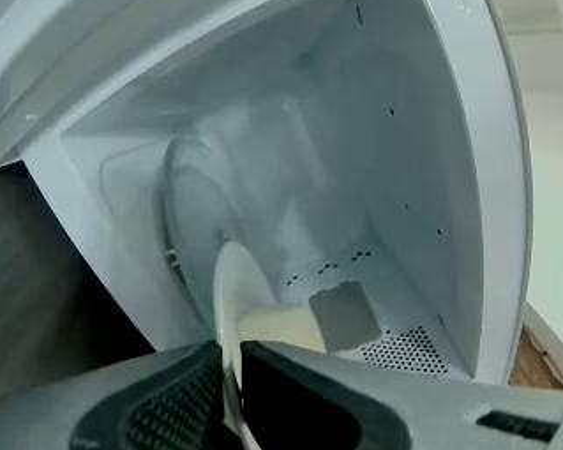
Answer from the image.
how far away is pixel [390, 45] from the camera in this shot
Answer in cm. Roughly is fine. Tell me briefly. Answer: From the viewpoint of this photo, pixel [390, 45] is 13 centimetres away.
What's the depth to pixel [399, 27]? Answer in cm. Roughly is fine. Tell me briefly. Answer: Relative to the camera, pixel [399, 27] sits at a depth of 11 centimetres.
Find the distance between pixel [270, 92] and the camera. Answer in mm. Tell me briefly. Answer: Pixel [270, 92] is at a depth of 340 millimetres.
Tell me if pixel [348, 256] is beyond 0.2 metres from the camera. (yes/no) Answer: Yes.
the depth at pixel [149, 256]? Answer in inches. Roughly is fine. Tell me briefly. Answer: Looking through the camera, pixel [149, 256] is about 6 inches away.
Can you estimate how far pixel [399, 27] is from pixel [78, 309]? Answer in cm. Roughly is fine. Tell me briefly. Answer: The actual distance between pixel [78, 309] and pixel [399, 27] is close to 24 centimetres.
